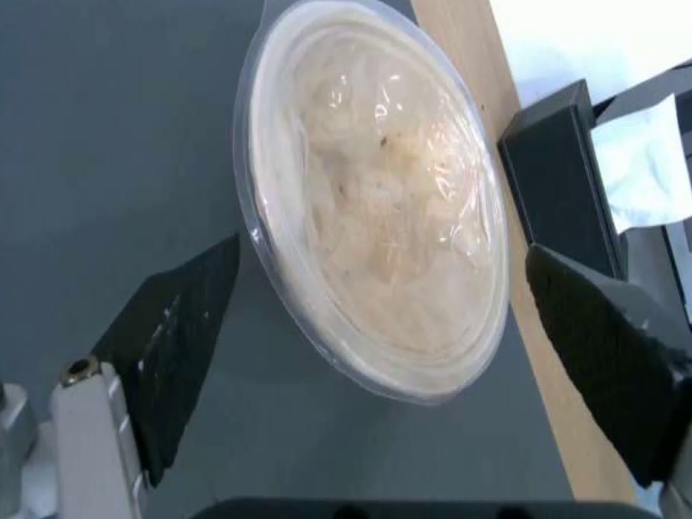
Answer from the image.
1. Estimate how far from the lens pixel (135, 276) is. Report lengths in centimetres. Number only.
15.5
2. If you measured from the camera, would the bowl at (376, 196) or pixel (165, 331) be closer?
pixel (165, 331)
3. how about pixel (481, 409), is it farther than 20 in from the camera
no
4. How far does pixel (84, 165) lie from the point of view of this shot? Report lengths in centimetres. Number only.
14.8
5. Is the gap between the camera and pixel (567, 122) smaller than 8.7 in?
no
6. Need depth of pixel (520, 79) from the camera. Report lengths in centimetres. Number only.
57.6
